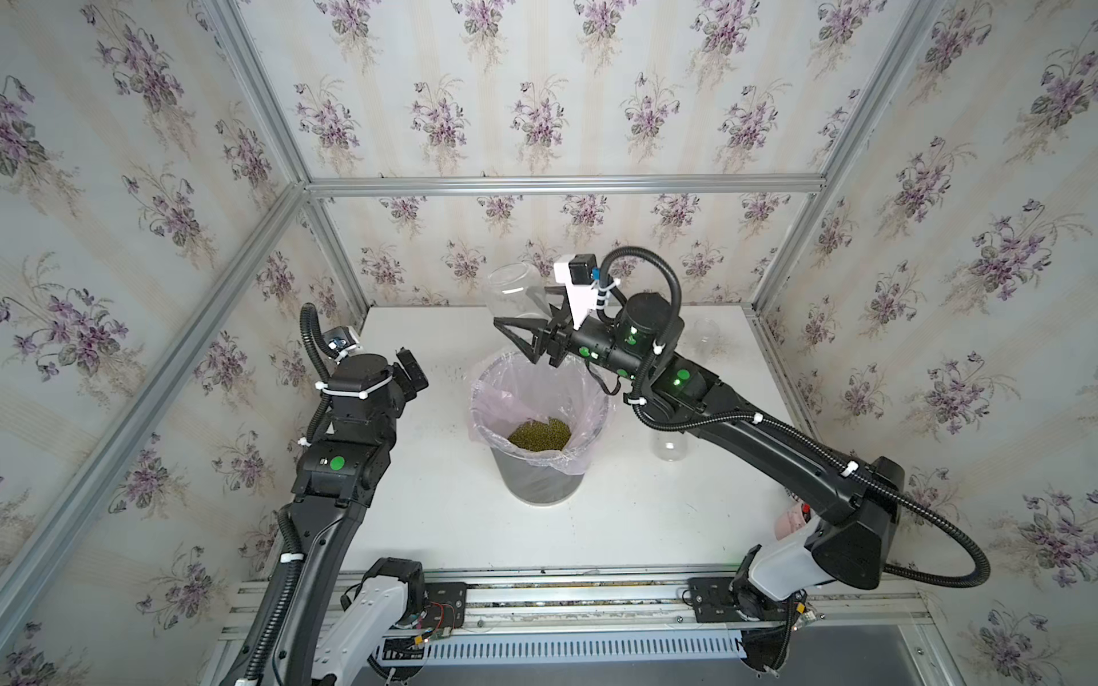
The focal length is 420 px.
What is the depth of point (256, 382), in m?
0.822
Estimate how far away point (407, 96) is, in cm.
85.0
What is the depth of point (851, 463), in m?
0.423
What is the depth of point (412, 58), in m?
0.798
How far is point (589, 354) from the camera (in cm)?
55.4
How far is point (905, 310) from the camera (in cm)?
80.2
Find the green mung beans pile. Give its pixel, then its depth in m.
(550, 434), 0.925 m
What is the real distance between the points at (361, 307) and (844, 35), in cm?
128.4
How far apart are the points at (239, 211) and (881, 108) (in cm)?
126.1
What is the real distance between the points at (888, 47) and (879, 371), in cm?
62.2
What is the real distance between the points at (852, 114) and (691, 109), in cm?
33.5
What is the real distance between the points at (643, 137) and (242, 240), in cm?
84.1
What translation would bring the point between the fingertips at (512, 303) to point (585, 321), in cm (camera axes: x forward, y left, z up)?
-4.4, -10.0, -2.8
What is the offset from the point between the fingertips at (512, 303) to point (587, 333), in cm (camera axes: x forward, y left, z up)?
-4.9, -10.2, -4.4
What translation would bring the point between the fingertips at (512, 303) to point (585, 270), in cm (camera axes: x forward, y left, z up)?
-9.9, -9.7, 3.0
